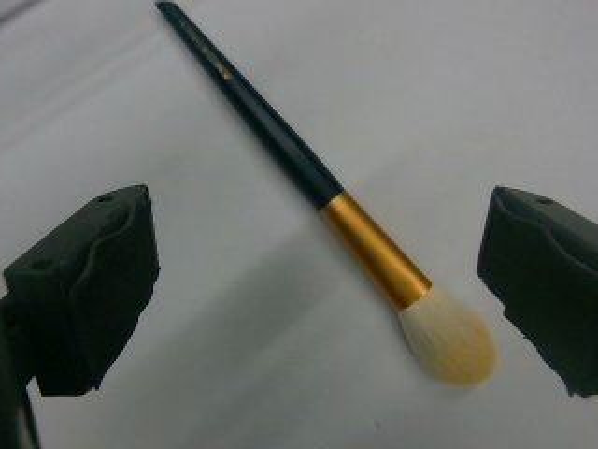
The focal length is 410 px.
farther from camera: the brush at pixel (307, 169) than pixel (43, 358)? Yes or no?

Yes

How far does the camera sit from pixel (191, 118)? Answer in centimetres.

That's 16.0cm.

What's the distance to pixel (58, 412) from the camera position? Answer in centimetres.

The camera is 13.7cm from pixel (58, 412).

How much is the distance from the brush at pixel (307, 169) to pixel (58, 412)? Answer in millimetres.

It's about 123mm.

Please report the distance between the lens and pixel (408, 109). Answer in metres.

Close to 0.169m.

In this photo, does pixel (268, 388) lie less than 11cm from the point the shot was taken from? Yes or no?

No

